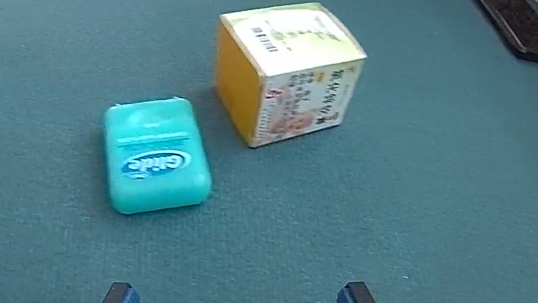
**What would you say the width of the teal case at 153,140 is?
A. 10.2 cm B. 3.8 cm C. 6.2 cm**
B

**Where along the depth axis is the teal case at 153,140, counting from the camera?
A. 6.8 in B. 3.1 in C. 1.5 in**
A

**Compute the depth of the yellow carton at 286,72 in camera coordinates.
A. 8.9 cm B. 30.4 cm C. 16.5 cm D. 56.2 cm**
C

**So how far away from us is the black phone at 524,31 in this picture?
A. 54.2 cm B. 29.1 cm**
B

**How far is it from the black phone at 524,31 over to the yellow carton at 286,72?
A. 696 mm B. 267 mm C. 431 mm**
B

